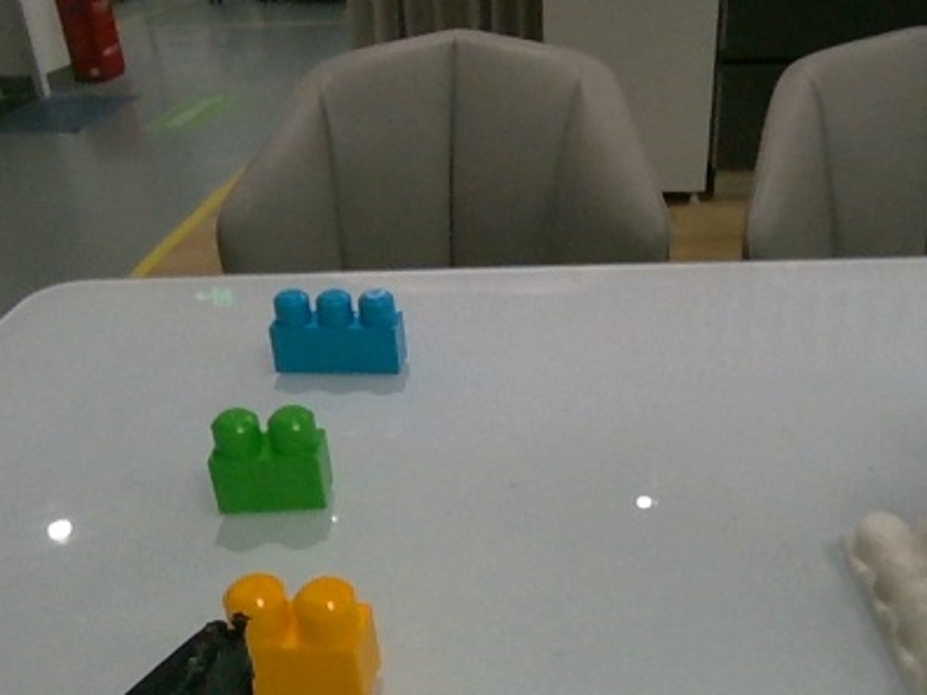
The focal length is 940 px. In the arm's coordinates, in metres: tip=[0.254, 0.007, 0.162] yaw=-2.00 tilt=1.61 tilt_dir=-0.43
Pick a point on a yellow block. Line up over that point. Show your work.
Yellow block: pixel (303, 644)
Going straight down, the gripper lands: below the picture
Error right in the picture ≈ -0.095 m
Error up in the picture ≈ 0.230 m
Picture right, in the arm's axes = (cos(yaw), sin(yaw)) = (cos(-2.00), sin(-2.00)) = (-0.416, -0.909)
Picture up, in the arm's axes = (-sin(yaw), cos(yaw)) = (0.909, -0.416)
Move = error right · picture right + error up · picture up = -0.095 · (-0.416, -0.909) + 0.230 · (0.909, -0.416) = (0.249, -0.009) m
New position = tip + move = (0.254, 0.007) + (0.249, -0.009) = (0.503, -0.002) m
Length of the move = √(0.249² + (-0.009)²) = 0.249 m
Lined up before moving (within 0.02 m)? 0.249 ≥ 0.02, so no
